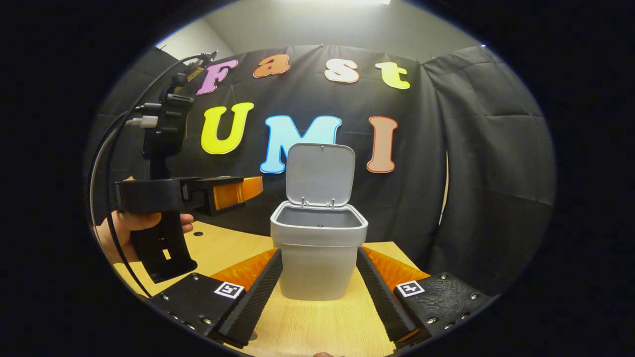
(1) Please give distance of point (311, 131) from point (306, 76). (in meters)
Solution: Roughly 0.369m.
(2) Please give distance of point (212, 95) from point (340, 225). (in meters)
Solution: Roughly 1.016m.
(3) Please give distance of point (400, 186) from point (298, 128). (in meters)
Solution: Roughly 0.577m.
